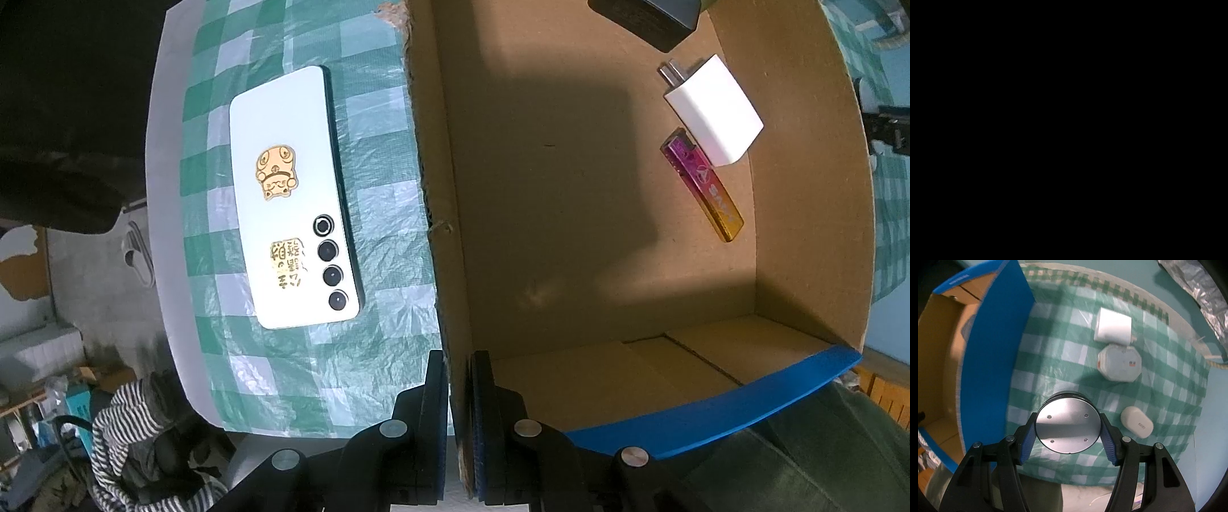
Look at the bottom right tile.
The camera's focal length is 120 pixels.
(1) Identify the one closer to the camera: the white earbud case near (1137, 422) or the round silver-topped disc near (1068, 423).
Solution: The round silver-topped disc is closest.
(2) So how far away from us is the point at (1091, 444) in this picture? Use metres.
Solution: The depth is 0.108 metres.
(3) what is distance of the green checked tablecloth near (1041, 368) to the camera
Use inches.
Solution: I'd say 6.7 inches.
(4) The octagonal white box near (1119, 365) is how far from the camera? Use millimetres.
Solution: About 151 millimetres.
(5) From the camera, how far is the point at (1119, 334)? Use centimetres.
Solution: The camera is 14.6 centimetres from the point at (1119, 334).
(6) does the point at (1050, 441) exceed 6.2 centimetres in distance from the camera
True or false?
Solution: true
